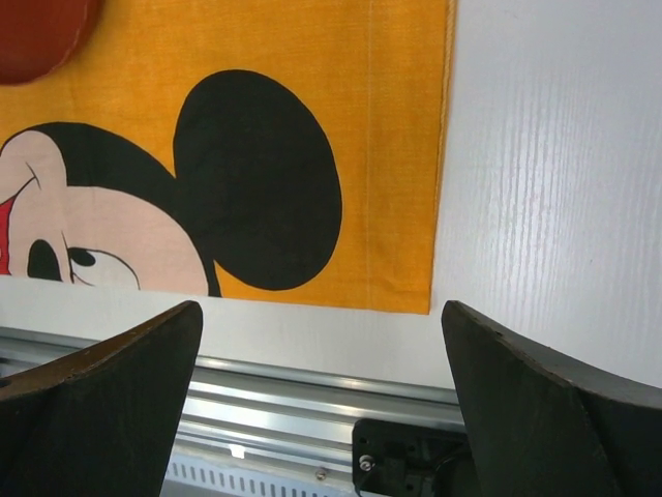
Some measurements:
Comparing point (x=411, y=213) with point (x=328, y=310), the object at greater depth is point (x=328, y=310).
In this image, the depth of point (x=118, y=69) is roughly 12.0 inches.
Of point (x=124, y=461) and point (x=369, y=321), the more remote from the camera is point (x=369, y=321).
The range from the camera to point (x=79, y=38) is 11.8 inches.
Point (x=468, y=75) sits 9.8 inches from the camera.
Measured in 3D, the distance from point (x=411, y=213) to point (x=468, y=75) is 3.7 inches.
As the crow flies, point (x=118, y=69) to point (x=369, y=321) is 10.7 inches.
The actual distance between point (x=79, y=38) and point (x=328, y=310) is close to 11.0 inches.
